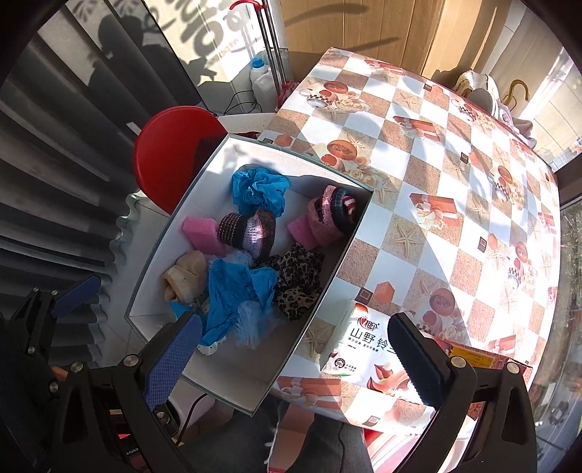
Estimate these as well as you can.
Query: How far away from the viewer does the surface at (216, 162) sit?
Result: 27.6 centimetres
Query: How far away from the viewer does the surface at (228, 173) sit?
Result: 31.8 centimetres
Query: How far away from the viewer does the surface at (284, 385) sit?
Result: 28.1 centimetres
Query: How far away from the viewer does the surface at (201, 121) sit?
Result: 53.2 centimetres
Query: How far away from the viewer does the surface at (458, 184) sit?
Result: 31.8 centimetres
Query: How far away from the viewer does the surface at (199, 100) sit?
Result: 98.9 centimetres
